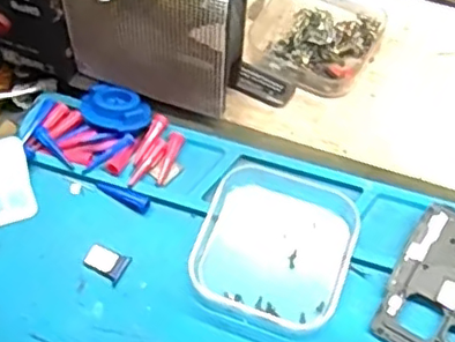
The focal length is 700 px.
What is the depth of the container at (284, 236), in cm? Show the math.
Edges: (202, 223), (346, 277)
Physical span: about 6.7 cm
Span in the image = sqrt((346 - 202)^2 + (277 - 223)^2) = 154 px
Distance = focal length * physical span / span in the image = 700 * 6.7 / 154 = 30.5 cm
